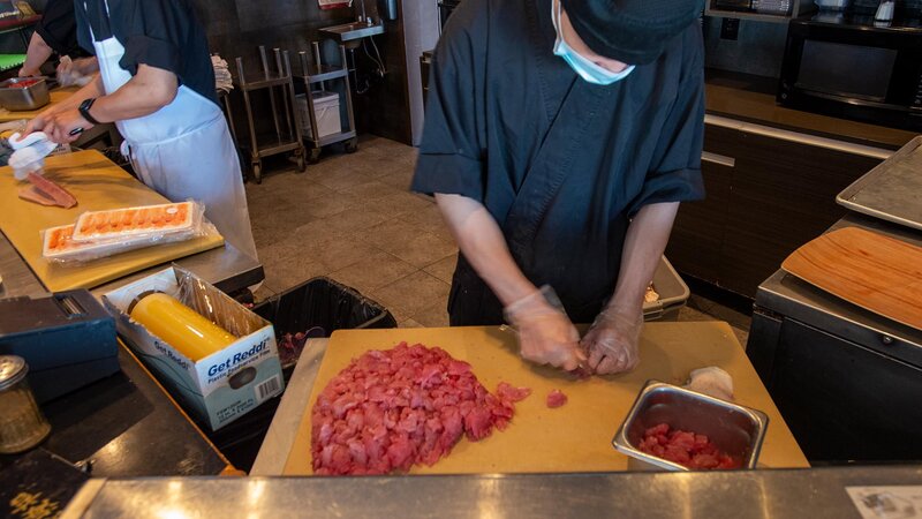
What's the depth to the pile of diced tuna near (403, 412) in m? 1.17 m
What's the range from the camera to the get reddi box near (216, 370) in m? 1.27 m
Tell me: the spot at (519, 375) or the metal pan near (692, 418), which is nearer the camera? the metal pan near (692, 418)
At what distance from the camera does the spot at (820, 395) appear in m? 1.43 m
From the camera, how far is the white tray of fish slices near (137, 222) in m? 1.66 m
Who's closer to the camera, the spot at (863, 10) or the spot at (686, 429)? the spot at (686, 429)
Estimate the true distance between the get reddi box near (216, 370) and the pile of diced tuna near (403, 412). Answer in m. 0.31 m
